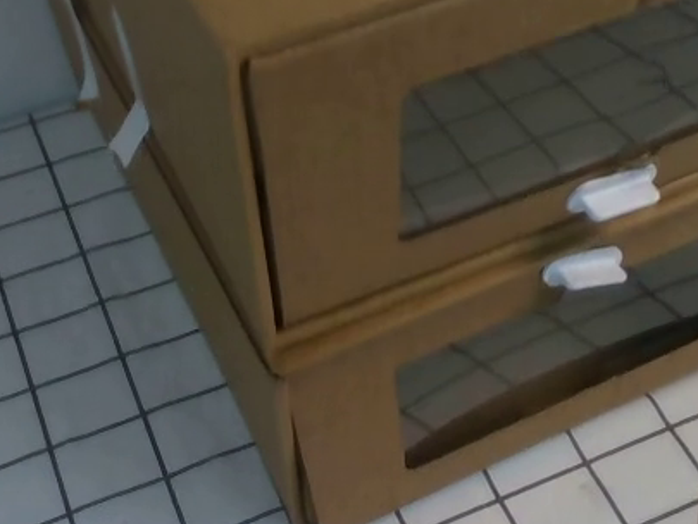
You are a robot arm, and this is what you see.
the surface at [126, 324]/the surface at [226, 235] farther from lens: surface at [126, 324]
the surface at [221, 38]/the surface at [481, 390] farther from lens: surface at [481, 390]
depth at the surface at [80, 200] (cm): 65.7
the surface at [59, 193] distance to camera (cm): 66.2
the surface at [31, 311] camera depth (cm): 60.3
